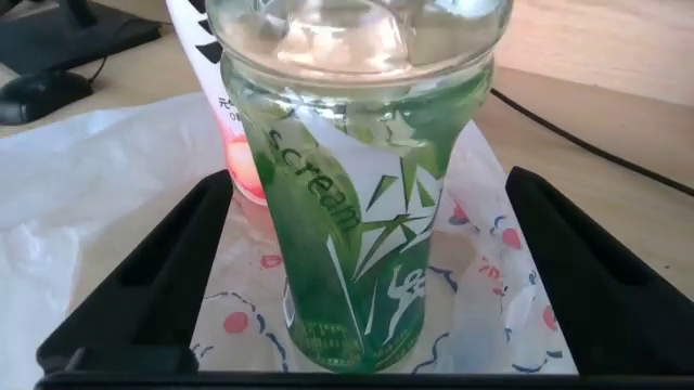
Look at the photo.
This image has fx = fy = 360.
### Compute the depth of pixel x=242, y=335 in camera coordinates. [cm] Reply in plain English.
About 15.5 cm.

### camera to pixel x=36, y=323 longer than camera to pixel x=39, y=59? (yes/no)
No.

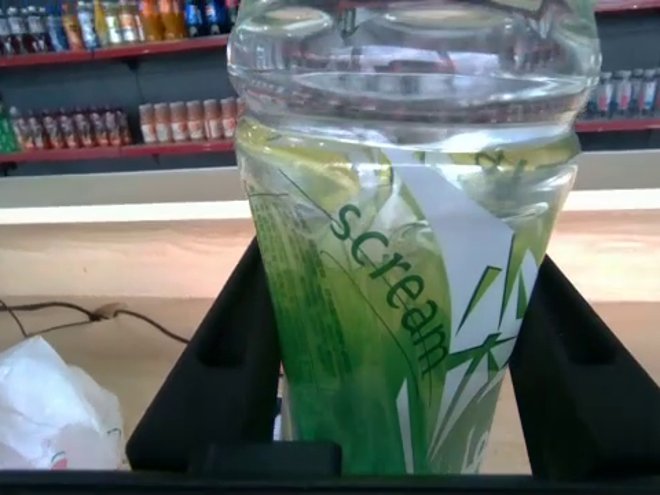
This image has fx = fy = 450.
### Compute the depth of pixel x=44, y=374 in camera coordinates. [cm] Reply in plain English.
About 35.9 cm.

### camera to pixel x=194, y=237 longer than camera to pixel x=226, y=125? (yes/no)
No.

